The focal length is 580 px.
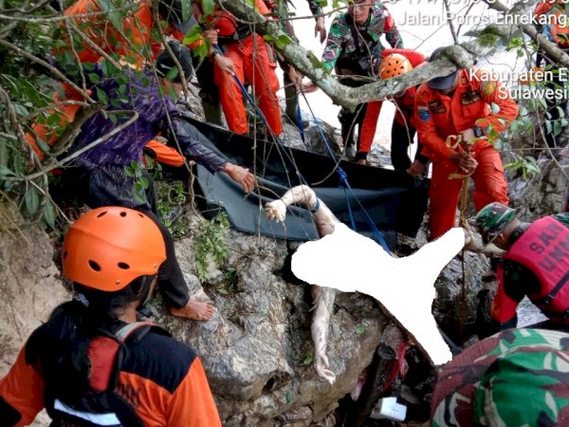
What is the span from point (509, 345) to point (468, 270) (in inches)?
168

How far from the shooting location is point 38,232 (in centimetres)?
342

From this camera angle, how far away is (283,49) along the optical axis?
242cm

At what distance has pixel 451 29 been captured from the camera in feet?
9.15

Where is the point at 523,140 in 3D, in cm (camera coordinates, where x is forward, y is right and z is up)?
(660, 268, 82)

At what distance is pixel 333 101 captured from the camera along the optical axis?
2.51 m

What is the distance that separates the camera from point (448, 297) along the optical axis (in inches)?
213

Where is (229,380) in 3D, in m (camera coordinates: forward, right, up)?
(3.57, -0.34, -1.03)

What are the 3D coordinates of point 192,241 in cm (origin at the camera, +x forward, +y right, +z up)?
(422, -67, -20)

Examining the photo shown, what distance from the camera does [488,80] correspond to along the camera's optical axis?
4746mm

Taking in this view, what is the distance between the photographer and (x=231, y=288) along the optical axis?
13.8ft

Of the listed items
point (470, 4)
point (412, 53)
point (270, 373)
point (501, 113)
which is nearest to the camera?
point (470, 4)

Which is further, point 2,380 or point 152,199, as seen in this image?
point 152,199

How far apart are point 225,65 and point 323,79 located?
2475 mm

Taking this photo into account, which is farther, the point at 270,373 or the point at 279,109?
the point at 279,109

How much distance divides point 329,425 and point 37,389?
9.98 feet

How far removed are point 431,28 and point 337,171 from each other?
140cm

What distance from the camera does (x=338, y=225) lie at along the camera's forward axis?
4.73 meters

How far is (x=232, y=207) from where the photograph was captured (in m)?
4.53

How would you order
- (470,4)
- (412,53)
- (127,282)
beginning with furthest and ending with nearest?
1. (412,53)
2. (470,4)
3. (127,282)

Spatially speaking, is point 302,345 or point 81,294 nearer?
point 81,294

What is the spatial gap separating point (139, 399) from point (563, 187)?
5.67 meters

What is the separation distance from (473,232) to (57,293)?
10.3 feet
